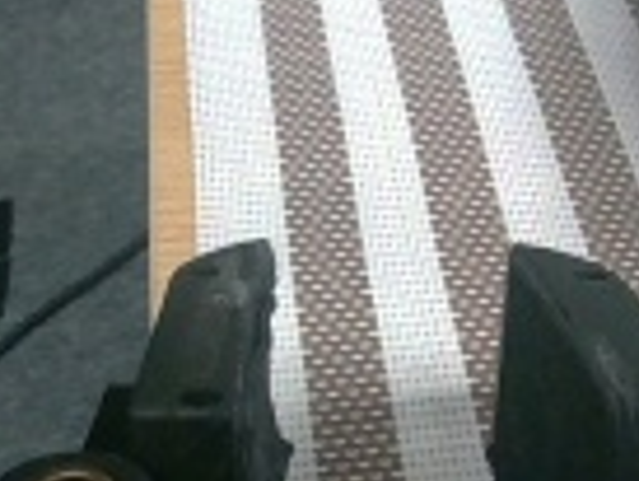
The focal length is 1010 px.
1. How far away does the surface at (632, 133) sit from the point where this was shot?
172 mm
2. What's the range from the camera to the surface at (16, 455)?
850 mm
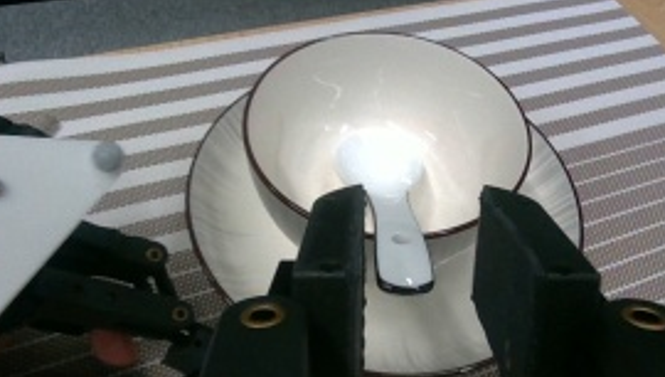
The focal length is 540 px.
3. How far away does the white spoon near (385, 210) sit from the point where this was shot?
186 mm
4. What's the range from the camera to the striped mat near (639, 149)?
312 mm
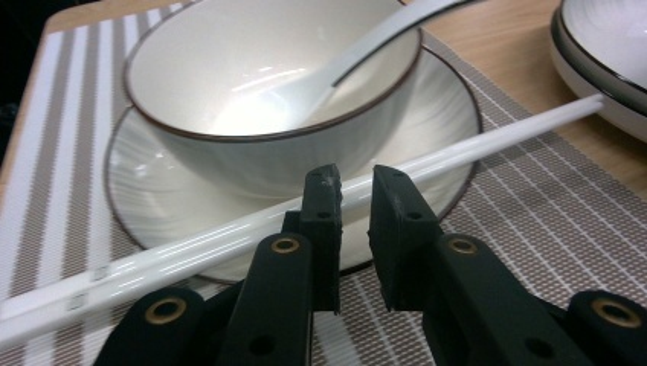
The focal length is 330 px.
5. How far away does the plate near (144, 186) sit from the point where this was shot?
155 mm
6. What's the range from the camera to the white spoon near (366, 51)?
130 mm
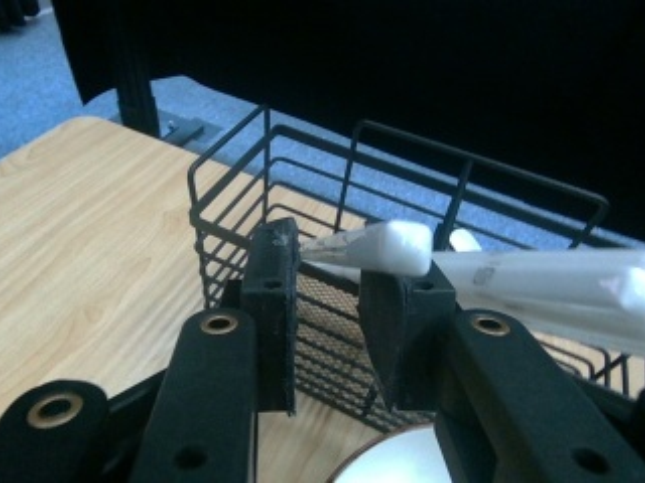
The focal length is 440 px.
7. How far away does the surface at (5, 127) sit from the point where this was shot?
1357 mm
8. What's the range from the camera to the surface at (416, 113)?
1136 mm
